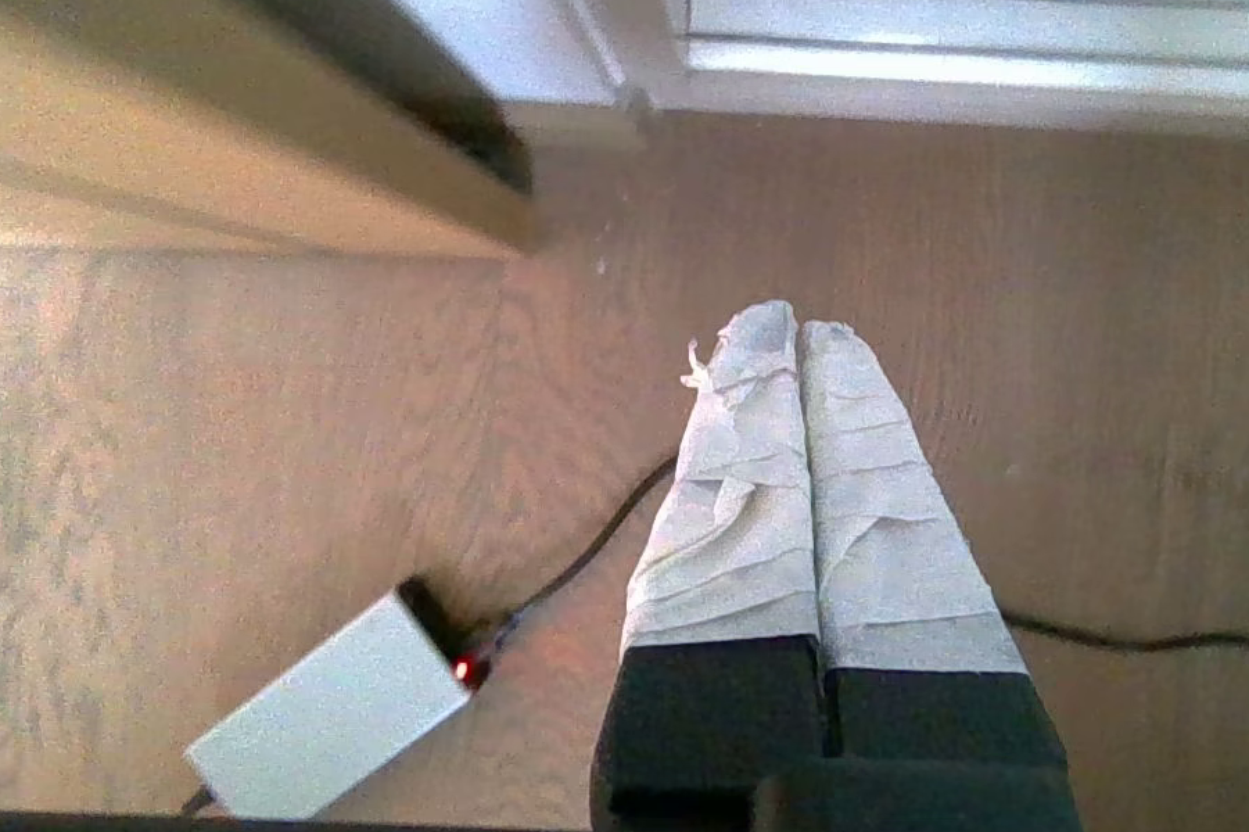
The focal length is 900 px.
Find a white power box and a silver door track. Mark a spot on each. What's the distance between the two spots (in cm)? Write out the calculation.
White power box: at (327, 712), depth ≈ 67.3 cm
Silver door track: at (1062, 17), depth ≈ 62.8 cm
Offset across the image ≈ 73.7 cm
Depth offset = 67.3 − 62.8 = 4.5 cm
Total distance = √(offset across the image² + depth offset²) = √(73.7² + 4.5²) = 73.8 cm
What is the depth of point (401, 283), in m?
0.72
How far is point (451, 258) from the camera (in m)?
0.72
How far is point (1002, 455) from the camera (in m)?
0.70
